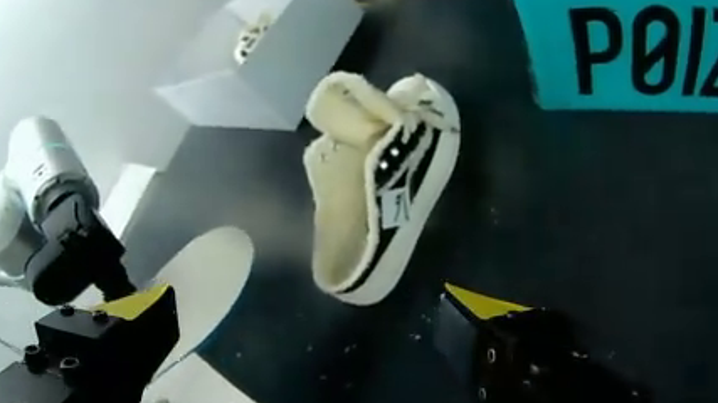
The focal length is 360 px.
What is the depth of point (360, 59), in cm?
57.0
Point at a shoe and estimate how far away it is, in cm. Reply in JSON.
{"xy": [380, 163], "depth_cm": 29.4}
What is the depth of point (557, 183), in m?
0.269
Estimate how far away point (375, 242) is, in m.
0.297
